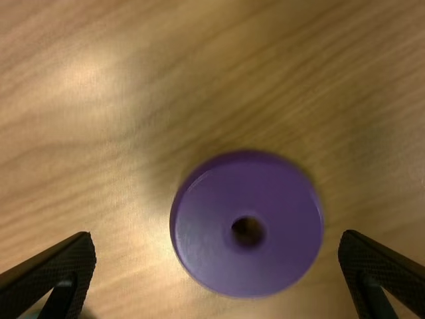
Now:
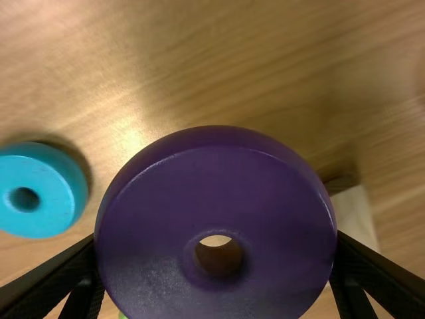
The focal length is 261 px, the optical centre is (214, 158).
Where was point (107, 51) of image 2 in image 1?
[129, 231]
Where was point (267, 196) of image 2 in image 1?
moved
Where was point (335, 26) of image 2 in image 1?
[359, 204]
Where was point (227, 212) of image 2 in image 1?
moved
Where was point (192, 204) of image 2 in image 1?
moved
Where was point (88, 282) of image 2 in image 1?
on the gripper
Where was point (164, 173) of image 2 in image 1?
moved
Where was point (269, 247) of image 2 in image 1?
moved
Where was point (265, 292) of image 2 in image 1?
moved
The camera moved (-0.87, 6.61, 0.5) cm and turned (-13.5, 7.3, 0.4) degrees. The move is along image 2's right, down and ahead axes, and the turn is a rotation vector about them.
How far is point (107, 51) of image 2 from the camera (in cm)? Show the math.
Match in image 1: (129, 231)
Lens distortion: small
Corrected for the turn = (129, 231) rotated by (13.5, -7.3, -0.4) degrees = (95, 170)
Disparity in y = 170 - 51 = 119 px
Pixels from centre = 170 - 158 = 12 px
Depth = (focal length × move down - pixels from centre × move ahead) / disparity = (261 × 6.61 - 12 × 0.5) / 119 = (1725.21 - 6) / 119 = 1719.21 / 119 = 14.4 cm
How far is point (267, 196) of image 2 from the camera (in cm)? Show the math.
Match in image 1: it moved, so can't triangulate
Depth by eye ≈ 7.2 cm
